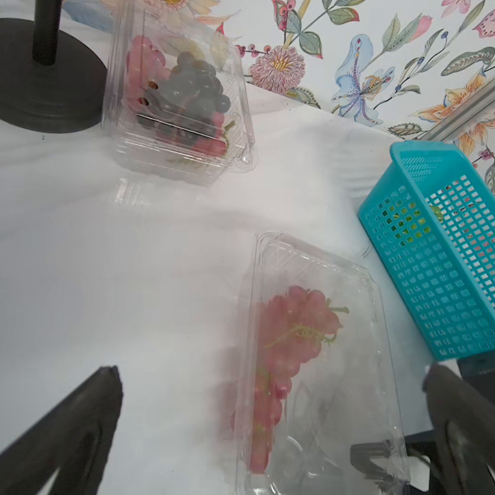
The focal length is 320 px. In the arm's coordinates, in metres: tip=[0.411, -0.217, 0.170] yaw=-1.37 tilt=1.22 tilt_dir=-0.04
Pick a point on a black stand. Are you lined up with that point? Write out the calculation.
Black stand: at (33, 80)
Going straight down, the gripper lands at: (137, 433)
Gap right in the picture ~ -0.146 m
Gap up in the picture ~ 0.215 m
Picture right, in the arm's axes = (cos(yaw), sin(yaw)) = (cos(-1.37), sin(-1.37)) = (0.199, -0.980)
Picture up, in the arm's axes = (-sin(yaw), cos(yaw)) = (0.980, 0.199)
Move = gap right * picture right + gap up * picture up = -0.146 * (0.199, -0.980) + 0.215 * (0.980, 0.199) = (0.182, 0.186) m
New position = tip + move = (0.411, -0.217) + (0.182, 0.186) = (0.593, -0.031) m
Distance to move = sqrt(0.182**2 + 0.186**2) = 0.260 m
Lined up (within 0.02 m)? 0.260 >= 0.02, so no
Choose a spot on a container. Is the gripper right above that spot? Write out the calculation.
Container: at (293, 349)
Going straight down, the gripper lands at: (137, 433)
Gap right in the picture ~ 0.105 m
Gap up in the picture ~ 0.057 m
Picture right, in the arm's axes = (cos(yaw), sin(yaw)) = (cos(-1.37), sin(-1.37)) = (0.199, -0.980)
Picture up, in the arm's axes = (-sin(yaw), cos(yaw)) = (0.980, 0.199)
Move = gap right * picture right + gap up * picture up = 0.105 * (0.199, -0.980) + 0.057 * (0.980, 0.199) = (0.077, -0.092) m
New position = tip + move = (0.411, -0.217) + (0.077, -0.092) = (0.488, -0.309) m
Distance to move = sqrt(0.077**2 + (-0.092)**2) = 0.120 m
Lined up (within 0.02 m)? 0.120 >= 0.02, so no
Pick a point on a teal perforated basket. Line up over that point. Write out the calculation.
Teal perforated basket: at (483, 297)
Going straight down, the gripper lands at: (137, 433)
Gap right in the picture ~ 0.285 m
Gap up in the picture ~ 0.112 m
Picture right, in the arm's axes = (cos(yaw), sin(yaw)) = (cos(-1.37), sin(-1.37)) = (0.199, -0.980)
Picture up, in the arm's axes = (-sin(yaw), cos(yaw)) = (0.980, 0.199)
Move = gap right * picture right + gap up * picture up = 0.285 * (0.199, -0.980) + 0.112 * (0.980, 0.199) = (0.166, -0.257) m
New position = tip + move = (0.411, -0.217) + (0.166, -0.257) = (0.577, -0.474) m
Distance to move = sqrt(0.166**2 + (-0.257)**2) = 0.306 m
Already lined up (within 0.02 m)? 0.306 >= 0.02, so no
